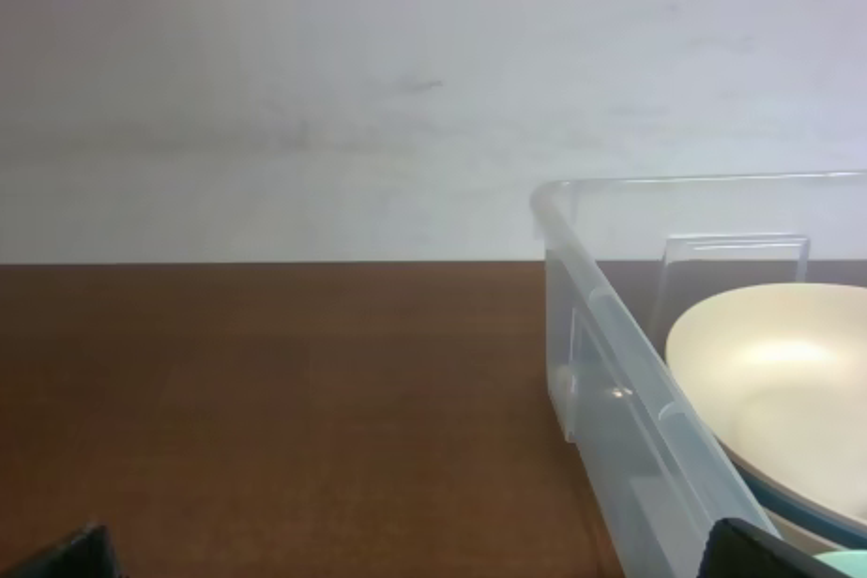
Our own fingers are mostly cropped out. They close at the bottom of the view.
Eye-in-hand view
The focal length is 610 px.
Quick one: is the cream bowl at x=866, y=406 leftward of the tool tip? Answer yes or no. no
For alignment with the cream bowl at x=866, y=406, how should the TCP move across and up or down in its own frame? right: 25.6 cm / down: 11.4 cm
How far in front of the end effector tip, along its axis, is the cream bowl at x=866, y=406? 22.3 cm
